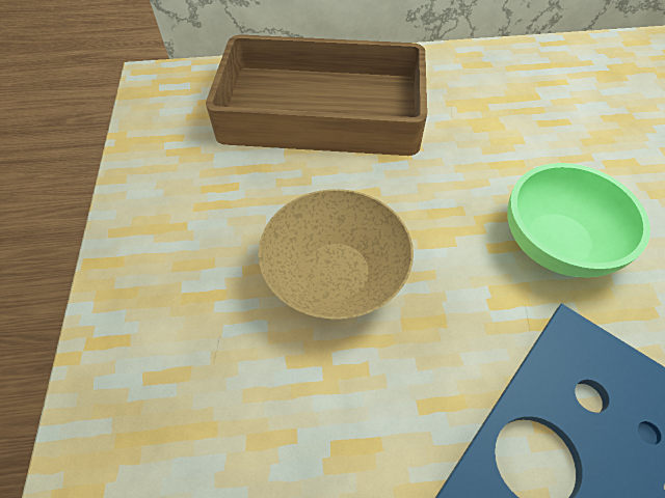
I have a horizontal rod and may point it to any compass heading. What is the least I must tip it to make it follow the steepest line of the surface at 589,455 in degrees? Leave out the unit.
0
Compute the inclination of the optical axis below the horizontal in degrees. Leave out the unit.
57
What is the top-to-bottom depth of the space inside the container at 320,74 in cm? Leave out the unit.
3.4
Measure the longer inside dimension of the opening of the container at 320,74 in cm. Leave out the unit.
18.5
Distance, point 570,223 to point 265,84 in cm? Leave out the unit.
32.1
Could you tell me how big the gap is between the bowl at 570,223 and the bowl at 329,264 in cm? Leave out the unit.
7.9
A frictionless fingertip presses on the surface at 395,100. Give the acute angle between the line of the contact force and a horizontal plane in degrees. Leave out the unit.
90
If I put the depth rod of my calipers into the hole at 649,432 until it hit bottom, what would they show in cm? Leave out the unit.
0.5
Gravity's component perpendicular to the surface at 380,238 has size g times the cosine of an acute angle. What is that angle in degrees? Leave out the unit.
46
